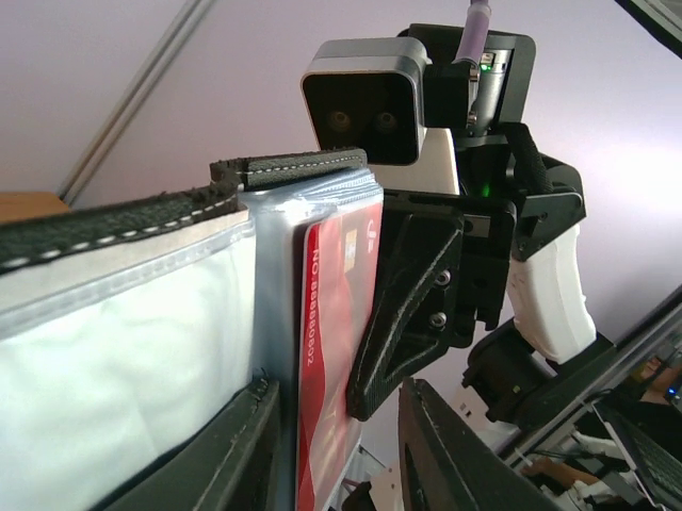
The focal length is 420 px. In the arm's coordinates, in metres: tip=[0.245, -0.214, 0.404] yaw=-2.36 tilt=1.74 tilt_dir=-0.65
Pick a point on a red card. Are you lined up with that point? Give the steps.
Red card: at (342, 244)
Where the gripper would land if lowered straight down: (303, 439)
Offset right in the picture ≈ -0.020 m (measured parallel to the ground, though from here the point appears right of the landing spot)
Offset up in the picture ≈ 0.018 m
Picture right, in the arm's axes = (cos(yaw), sin(yaw)) = (cos(-2.36), sin(-2.36)) = (-0.710, -0.704)
Picture up, in the arm's axes = (-sin(yaw), cos(yaw)) = (0.704, -0.710)
Move = offset right × picture right + offset up × picture up = -0.020 × (-0.710, -0.704) + 0.018 × (0.704, -0.710) = (0.027, 0.001) m
Target = tip + move = (0.245, -0.214) + (0.027, 0.001) = (0.272, -0.213) m
Distance to move = √(0.027² + 0.001²) = 0.027 m
Lined up (within 0.02 m)? 0.027 ≥ 0.02, so no
